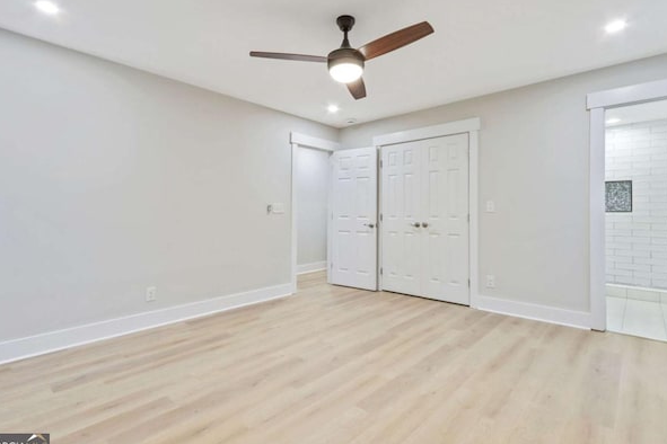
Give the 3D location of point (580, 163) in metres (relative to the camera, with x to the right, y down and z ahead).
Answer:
(2.45, -0.58, 3.32)

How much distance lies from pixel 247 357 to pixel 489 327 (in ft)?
7.54

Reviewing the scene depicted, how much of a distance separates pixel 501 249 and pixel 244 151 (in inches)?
127

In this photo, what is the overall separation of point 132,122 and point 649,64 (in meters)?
4.76

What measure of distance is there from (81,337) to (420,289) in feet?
11.9

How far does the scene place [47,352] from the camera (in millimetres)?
2773

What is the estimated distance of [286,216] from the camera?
4.65 m

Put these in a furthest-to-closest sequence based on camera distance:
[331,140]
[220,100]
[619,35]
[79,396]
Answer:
[331,140]
[220,100]
[619,35]
[79,396]

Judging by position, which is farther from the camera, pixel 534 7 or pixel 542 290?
pixel 542 290

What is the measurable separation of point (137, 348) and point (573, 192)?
4286mm

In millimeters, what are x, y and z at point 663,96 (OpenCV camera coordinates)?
(2883, -1101, 2914)

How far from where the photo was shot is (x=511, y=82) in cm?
357

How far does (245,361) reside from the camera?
260 cm

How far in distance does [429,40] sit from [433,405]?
2627 millimetres

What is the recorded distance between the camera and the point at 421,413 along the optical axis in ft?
6.30

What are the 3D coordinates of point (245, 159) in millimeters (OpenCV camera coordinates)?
(-1076, -769, 4174)

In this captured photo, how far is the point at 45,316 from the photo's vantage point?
2793 mm

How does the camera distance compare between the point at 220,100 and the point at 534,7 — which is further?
the point at 220,100

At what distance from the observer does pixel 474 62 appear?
10.1 ft

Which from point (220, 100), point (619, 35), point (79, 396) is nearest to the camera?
point (79, 396)

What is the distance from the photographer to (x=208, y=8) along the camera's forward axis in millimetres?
2300

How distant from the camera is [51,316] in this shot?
2.82 metres

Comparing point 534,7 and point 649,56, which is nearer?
point 534,7
